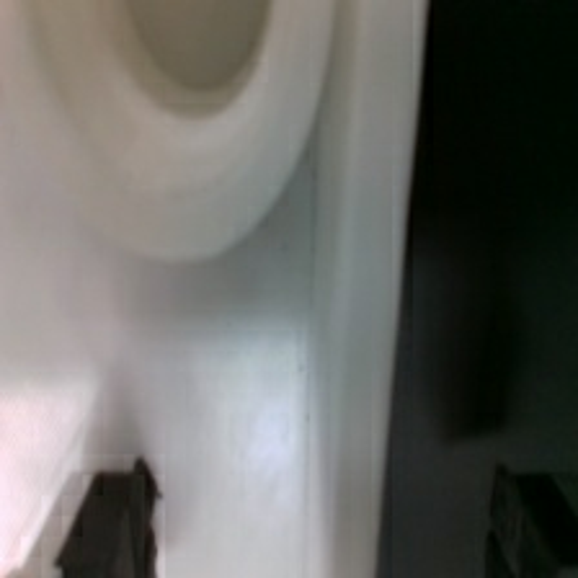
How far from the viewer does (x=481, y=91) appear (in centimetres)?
8.6

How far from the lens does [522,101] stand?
3.40 inches

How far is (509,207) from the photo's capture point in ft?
0.297

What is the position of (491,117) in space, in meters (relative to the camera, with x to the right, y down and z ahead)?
(0.042, -0.020, 0.087)

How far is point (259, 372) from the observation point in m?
0.092

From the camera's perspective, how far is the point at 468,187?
3.51 inches

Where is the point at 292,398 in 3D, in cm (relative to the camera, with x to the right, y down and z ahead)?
(0.0, 1.5, 9.3)

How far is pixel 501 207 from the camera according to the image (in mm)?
90

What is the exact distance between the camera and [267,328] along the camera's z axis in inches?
3.52

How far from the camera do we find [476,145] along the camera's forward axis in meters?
0.088

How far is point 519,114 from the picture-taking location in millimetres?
87

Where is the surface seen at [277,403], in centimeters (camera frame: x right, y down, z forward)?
(-0.4, 1.5, 9.3)
